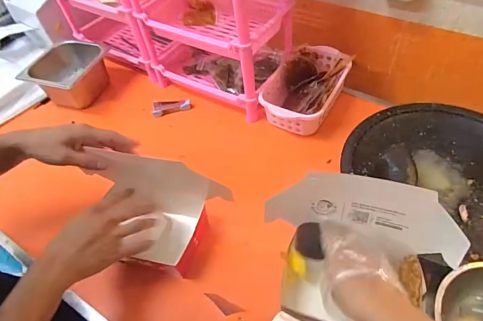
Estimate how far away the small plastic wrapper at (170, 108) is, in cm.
83.0
